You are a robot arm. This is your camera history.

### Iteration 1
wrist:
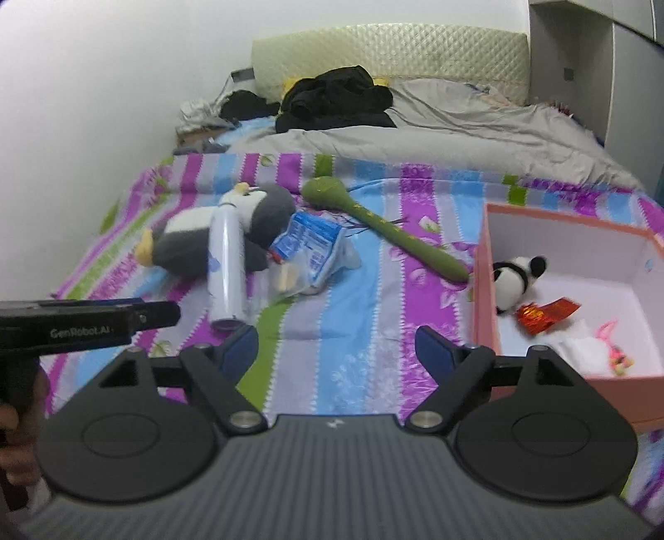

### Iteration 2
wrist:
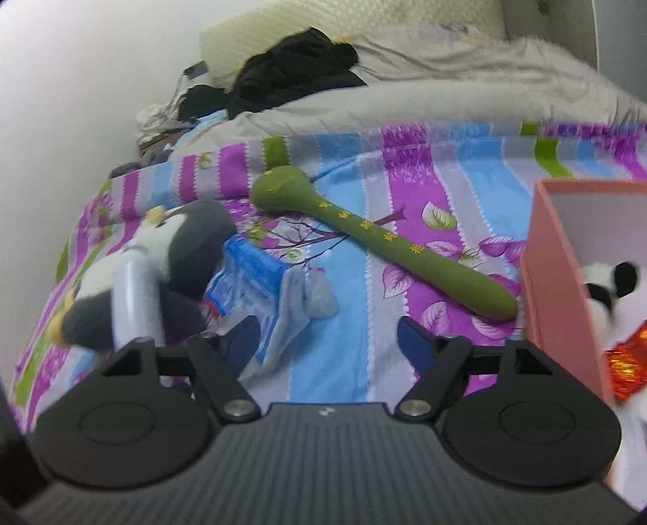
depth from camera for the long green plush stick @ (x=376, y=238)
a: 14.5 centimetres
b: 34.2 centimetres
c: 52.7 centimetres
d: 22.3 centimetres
b

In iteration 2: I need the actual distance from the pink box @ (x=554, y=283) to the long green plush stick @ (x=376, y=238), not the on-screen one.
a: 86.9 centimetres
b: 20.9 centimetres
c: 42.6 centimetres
b

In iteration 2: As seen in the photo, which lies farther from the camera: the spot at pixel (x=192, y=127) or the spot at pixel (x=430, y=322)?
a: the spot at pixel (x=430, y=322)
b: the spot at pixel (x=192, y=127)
b

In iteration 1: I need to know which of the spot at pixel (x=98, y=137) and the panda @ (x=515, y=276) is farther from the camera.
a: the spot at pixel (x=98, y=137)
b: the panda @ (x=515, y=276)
a

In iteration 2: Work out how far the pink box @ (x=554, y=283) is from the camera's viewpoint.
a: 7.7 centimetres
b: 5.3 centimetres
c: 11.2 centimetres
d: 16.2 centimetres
d

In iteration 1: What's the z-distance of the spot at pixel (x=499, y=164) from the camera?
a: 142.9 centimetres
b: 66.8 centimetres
b

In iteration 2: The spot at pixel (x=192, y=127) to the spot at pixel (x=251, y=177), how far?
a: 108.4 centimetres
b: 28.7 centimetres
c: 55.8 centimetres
a

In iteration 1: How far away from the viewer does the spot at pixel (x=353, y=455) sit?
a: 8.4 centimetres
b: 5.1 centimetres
b

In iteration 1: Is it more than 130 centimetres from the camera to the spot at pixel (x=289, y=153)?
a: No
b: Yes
a

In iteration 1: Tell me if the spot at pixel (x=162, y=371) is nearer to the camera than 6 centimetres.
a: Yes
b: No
b

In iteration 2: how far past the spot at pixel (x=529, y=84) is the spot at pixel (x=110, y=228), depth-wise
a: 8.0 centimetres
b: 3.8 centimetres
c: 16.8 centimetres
c

